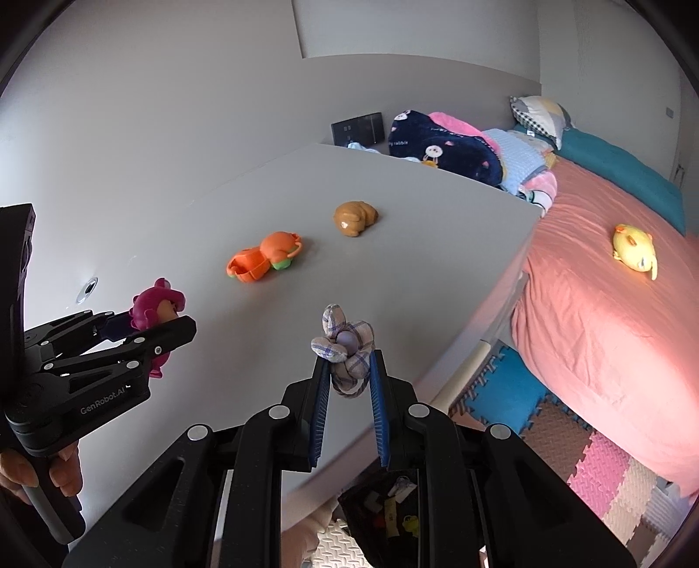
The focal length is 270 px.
Prompt: Quick check: how far is the surface at (484, 458) from the surface at (374, 117)?
a: 140.3 centimetres
b: 75.4 centimetres
Response: b: 75.4 centimetres

Prompt: When you look at this picture and think about how far things are from the camera, which would you say is nearer, the surface at (473, 417) or the surface at (395, 416)?
a: the surface at (473, 417)
b: the surface at (395, 416)
Response: b: the surface at (395, 416)

Prompt: What's the as-the-crow-flies distance from the surface at (565, 320) to the surface at (473, 417)?
a: 13.1 centimetres
b: 44.3 centimetres
c: 24.1 centimetres
d: 7.1 centimetres
Response: b: 44.3 centimetres

